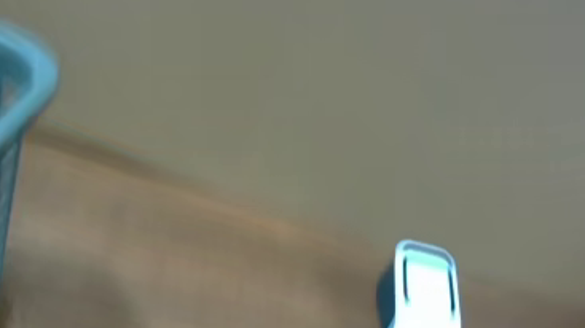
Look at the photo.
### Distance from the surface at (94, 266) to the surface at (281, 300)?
I'd say 23.9cm.

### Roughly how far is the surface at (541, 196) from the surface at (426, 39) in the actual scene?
29.5cm or so.

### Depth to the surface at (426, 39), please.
About 63.4cm.

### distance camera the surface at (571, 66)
Depth: 64.6cm.

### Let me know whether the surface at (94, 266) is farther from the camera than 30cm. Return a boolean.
True

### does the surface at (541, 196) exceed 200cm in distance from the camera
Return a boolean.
False

